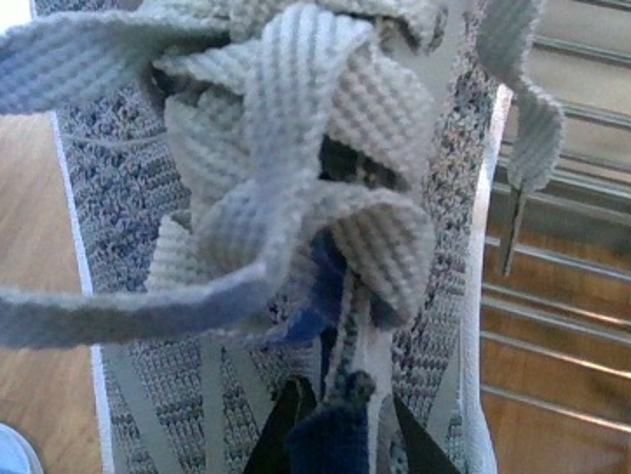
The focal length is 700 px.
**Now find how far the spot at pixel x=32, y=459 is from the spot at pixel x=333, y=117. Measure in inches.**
The distance is about 23.0 inches.

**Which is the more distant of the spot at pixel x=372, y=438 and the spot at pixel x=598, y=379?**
The farther one is the spot at pixel x=598, y=379.

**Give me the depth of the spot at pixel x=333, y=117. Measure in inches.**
It's about 2.5 inches away.

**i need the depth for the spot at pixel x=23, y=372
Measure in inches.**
Roughly 24.1 inches.

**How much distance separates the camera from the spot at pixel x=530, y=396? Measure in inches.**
Around 29.3 inches.

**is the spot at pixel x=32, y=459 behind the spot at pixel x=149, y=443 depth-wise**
yes

